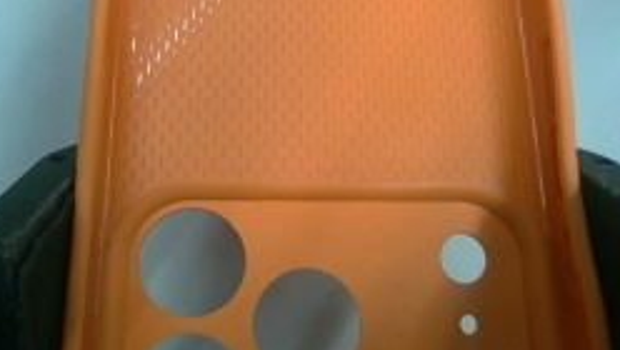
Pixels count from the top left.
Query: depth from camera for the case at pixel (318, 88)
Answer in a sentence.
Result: The case at pixel (318, 88) appears at a camera distance of 0.083 meters.
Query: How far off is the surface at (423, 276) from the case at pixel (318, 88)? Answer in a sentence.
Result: The actual distance between the case at pixel (318, 88) and the surface at (423, 276) is close to 0.032 meters.
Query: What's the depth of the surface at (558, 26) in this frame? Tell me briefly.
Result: The surface at (558, 26) sits 0.082 meters from the camera.
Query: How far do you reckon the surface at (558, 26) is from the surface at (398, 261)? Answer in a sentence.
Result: The distance separating the surface at (558, 26) and the surface at (398, 261) is roughly 0.042 meters.
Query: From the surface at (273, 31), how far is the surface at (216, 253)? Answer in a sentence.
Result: The distance separating the surface at (273, 31) and the surface at (216, 253) is roughly 0.074 meters.
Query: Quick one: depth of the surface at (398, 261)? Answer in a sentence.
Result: The distance from the camera to the surface at (398, 261) is 0.081 meters.
